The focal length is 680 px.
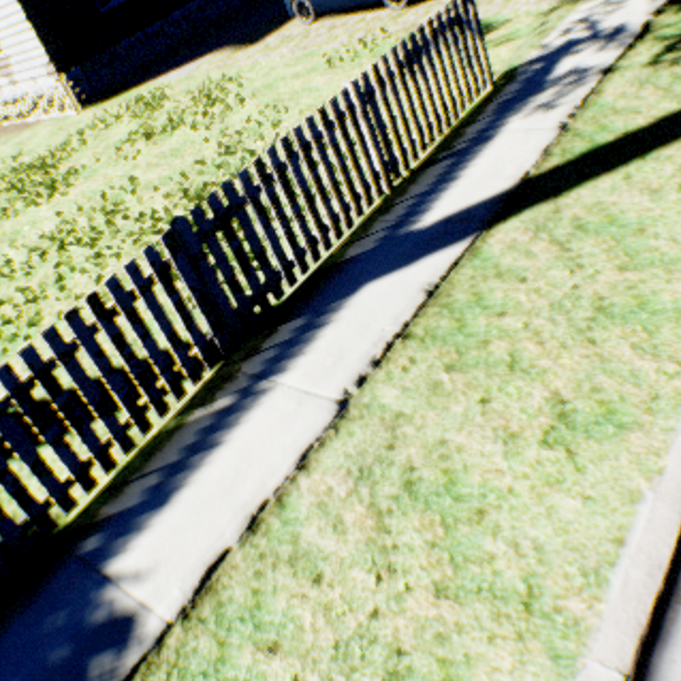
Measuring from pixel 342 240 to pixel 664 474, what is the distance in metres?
3.92

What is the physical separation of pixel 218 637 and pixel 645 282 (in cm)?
346

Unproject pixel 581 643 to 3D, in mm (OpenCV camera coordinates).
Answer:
(1002, 1259, 3172)

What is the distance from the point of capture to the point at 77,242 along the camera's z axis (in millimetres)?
9453

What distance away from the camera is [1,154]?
55.0ft

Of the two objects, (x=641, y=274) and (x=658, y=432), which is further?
(x=641, y=274)

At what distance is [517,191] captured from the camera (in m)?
6.24

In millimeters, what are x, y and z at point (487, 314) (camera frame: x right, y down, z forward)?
(1035, -216, 5039)

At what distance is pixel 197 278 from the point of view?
5460mm

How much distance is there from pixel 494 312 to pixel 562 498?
65.0 inches

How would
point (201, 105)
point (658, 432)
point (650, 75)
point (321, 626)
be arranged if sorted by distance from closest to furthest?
point (321, 626) → point (658, 432) → point (650, 75) → point (201, 105)

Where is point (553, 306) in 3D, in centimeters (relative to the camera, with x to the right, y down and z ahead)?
(145, -27, 488)

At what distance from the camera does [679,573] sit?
339cm

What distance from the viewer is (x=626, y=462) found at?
3.77 m

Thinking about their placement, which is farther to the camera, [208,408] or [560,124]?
[560,124]

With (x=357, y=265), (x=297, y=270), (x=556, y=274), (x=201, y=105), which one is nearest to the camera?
(x=556, y=274)

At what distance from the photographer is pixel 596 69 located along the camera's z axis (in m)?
7.74

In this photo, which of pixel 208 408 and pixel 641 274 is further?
pixel 208 408

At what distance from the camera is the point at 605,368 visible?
4.30m

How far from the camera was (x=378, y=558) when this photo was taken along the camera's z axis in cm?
380

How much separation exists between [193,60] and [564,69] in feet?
40.6

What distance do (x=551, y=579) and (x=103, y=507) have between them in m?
2.99

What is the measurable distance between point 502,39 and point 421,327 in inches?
266
